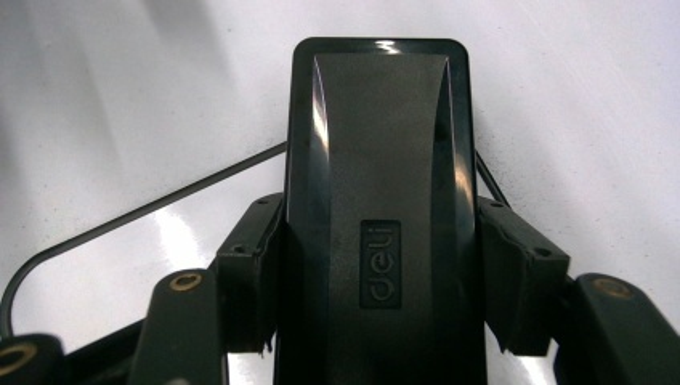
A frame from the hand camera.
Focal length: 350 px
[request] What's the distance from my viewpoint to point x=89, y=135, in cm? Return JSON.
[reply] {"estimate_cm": 12.7}
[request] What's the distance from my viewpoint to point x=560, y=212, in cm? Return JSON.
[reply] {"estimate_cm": 12.0}
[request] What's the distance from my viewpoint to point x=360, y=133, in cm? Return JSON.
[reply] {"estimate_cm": 8.1}
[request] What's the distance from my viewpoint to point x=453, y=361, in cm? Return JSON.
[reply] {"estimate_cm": 7.0}
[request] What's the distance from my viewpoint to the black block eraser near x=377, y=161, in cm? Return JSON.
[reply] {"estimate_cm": 8.0}
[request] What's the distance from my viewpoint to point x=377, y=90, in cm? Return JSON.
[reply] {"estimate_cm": 8.3}
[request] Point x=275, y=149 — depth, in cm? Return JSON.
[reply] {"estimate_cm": 12.4}
